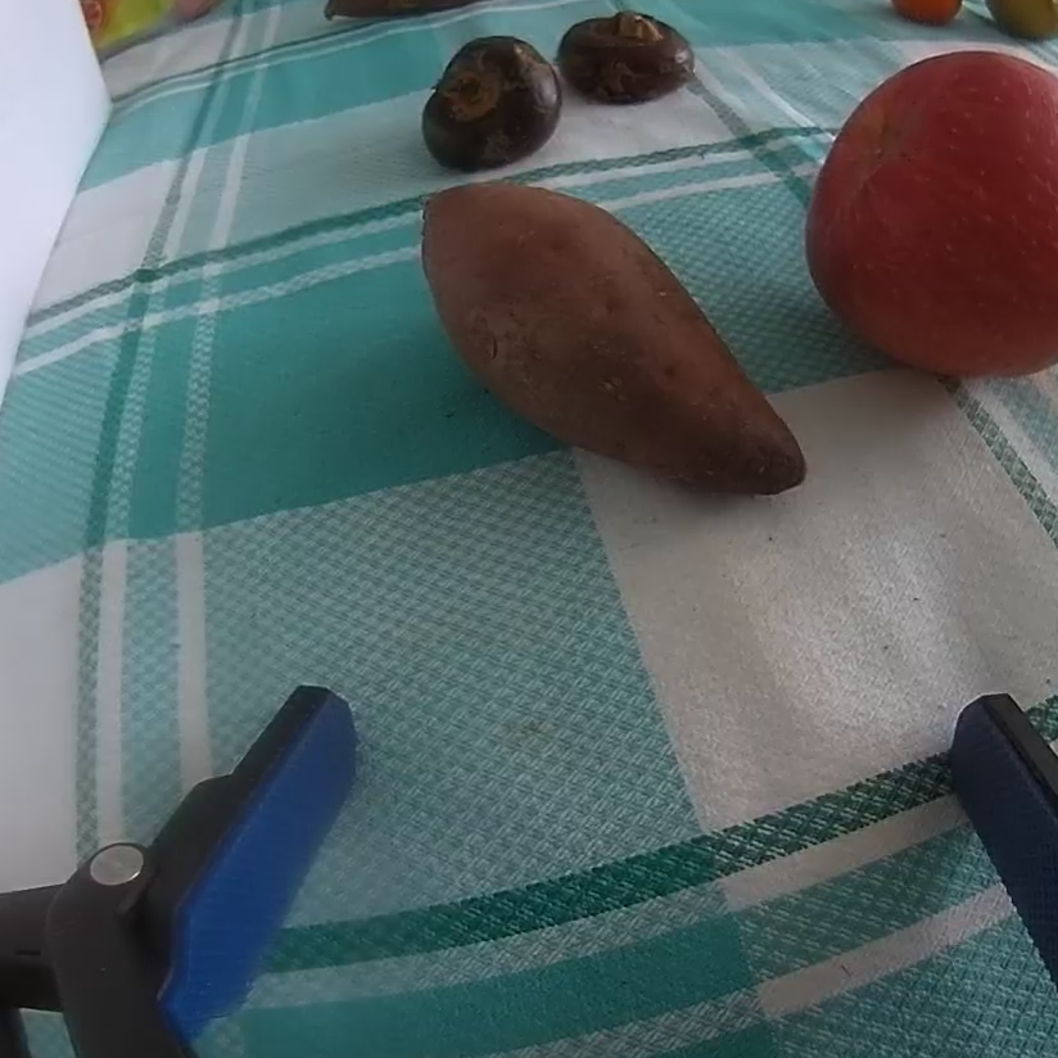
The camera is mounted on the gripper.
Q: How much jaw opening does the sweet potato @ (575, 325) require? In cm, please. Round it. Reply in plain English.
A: The sweet potato @ (575, 325) measures 3 centimeters across.
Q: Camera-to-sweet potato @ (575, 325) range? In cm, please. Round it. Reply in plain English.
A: The distance between the camera and the sweet potato @ (575, 325) comes out to 13 centimeters.
